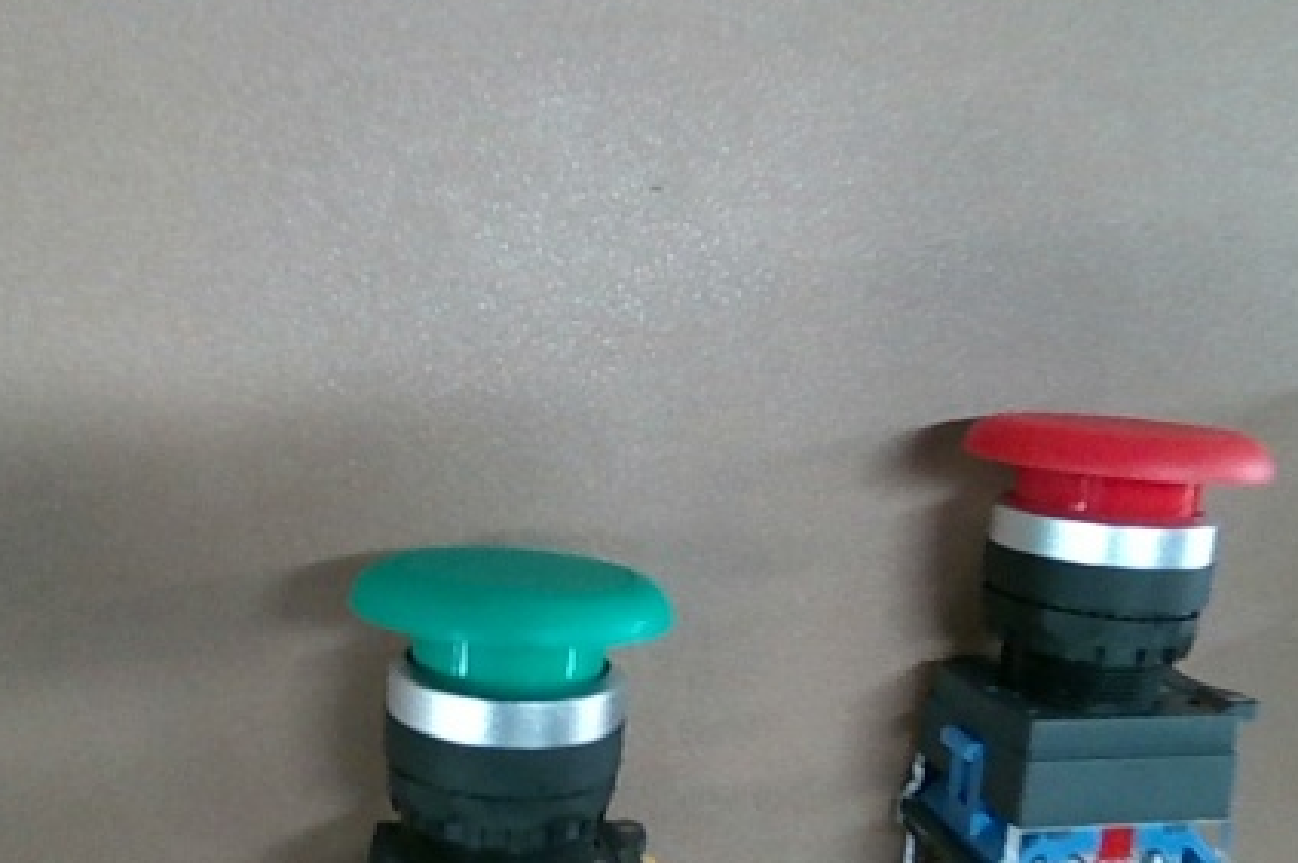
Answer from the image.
The length of the green-capped button located at 500,619 is what? Give it in metres. Just the number. 0.035
At what distance from the camera does the red-capped button located at 1097,466 appear? Give it in metres. Just the number. 0.147
